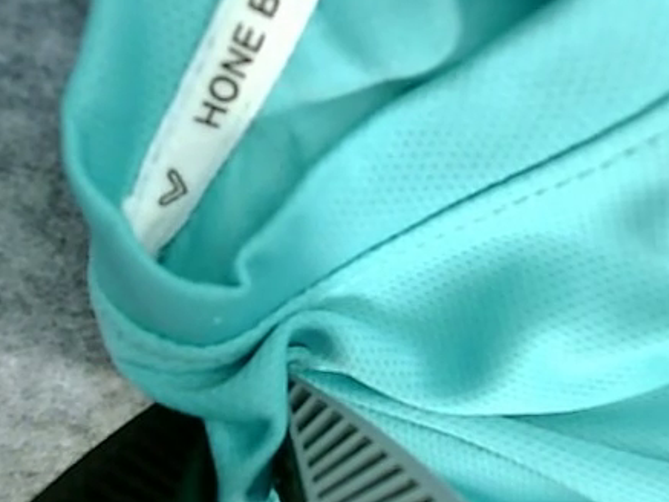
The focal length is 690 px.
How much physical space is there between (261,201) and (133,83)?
0.023m

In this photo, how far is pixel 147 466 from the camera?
0.096 meters

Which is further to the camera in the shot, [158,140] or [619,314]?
[619,314]

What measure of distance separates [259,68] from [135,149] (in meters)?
0.019

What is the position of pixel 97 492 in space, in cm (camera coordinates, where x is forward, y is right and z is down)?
(9.0, -3.2, 3.2)

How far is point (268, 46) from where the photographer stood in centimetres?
8.3

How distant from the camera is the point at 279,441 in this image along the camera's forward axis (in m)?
0.105

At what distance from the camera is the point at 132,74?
0.080 m

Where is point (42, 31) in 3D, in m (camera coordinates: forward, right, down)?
(0.073, -0.031, -0.023)

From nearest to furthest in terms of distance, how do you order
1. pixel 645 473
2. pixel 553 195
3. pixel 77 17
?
pixel 77 17 → pixel 553 195 → pixel 645 473

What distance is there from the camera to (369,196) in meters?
0.096

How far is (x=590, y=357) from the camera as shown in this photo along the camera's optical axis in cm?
11.0

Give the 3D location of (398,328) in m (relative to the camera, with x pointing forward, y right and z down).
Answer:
(0.108, 0.010, 0.012)

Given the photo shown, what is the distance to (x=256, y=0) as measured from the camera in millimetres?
80

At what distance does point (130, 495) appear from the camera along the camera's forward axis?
0.090m

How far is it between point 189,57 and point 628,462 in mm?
100

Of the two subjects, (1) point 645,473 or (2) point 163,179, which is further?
(1) point 645,473

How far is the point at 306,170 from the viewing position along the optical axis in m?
0.094

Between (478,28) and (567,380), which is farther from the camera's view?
(567,380)

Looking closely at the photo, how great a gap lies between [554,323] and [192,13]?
6.8cm

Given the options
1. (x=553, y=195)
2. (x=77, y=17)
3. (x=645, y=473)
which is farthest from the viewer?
(x=645, y=473)

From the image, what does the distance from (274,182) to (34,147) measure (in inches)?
1.21
